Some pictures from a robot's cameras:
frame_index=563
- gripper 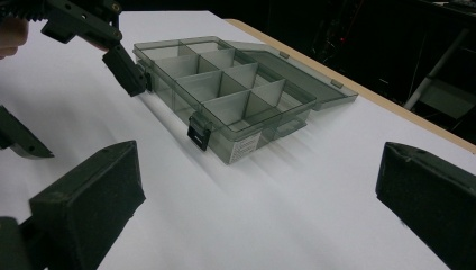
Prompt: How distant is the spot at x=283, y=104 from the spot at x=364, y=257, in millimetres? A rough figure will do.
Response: 191

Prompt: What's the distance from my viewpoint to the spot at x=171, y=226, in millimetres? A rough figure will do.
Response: 176

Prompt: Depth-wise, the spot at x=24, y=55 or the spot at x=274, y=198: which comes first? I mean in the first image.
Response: spot at x=274, y=198

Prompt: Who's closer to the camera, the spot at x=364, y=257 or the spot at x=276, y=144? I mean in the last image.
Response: spot at x=364, y=257

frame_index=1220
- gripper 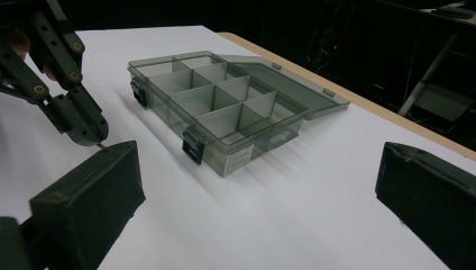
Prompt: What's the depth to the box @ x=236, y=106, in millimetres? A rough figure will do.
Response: 266

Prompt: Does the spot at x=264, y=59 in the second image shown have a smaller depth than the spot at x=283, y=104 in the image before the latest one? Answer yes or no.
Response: no

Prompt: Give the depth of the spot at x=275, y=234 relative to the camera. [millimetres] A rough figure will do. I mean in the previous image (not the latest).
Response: 186

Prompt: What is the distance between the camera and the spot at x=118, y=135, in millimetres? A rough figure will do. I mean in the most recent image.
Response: 259

